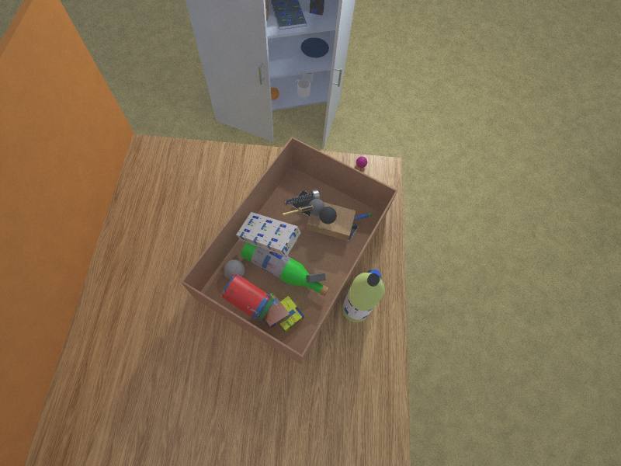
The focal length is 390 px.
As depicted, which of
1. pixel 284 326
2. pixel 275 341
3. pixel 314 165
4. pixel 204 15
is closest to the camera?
pixel 275 341

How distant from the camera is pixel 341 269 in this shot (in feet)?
4.338

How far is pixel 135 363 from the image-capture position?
46.13 inches

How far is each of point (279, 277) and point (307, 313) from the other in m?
0.143

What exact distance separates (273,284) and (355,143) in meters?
1.428

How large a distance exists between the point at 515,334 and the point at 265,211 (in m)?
1.463

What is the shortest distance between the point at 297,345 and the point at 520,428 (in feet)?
4.267

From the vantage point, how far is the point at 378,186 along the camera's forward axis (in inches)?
51.07

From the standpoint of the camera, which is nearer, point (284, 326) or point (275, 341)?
point (275, 341)

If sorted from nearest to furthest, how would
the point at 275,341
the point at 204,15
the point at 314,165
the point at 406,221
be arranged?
the point at 275,341 < the point at 314,165 < the point at 204,15 < the point at 406,221

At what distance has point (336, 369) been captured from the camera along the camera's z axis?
119.1 cm

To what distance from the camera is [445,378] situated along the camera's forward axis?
189.2cm

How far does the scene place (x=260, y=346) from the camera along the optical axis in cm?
120.9

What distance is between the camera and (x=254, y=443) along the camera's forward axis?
1099 millimetres

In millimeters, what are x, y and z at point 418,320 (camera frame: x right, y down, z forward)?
(548, 445, 2004)

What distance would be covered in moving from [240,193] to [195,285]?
393 mm

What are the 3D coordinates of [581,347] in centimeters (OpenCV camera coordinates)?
(136.5, 57.8, 198.3)

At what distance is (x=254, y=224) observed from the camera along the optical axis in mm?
1247

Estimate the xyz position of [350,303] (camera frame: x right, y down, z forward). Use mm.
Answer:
(114, 201, 1123)

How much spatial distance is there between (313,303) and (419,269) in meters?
1.029

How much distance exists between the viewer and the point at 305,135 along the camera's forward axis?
96.81 inches

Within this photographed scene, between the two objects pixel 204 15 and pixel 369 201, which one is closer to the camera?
pixel 369 201

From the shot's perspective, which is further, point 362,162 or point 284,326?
point 362,162
